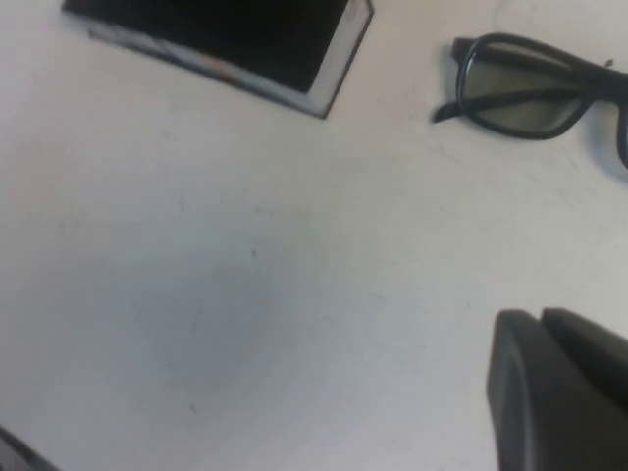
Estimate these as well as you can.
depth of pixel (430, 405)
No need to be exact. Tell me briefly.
Roughly 30 cm from the viewpoint.
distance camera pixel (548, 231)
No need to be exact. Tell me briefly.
Somewhere near 29 cm.
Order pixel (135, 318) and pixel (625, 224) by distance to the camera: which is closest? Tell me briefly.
Pixel (625, 224) is nearer the lens.
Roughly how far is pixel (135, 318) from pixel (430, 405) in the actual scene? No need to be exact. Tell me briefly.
About 17 cm apart.
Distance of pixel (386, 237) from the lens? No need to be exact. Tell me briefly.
It's 31 cm away.
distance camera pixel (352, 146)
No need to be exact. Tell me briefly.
Approximately 32 cm.
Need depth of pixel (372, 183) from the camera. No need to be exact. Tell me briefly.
The depth is 32 cm.
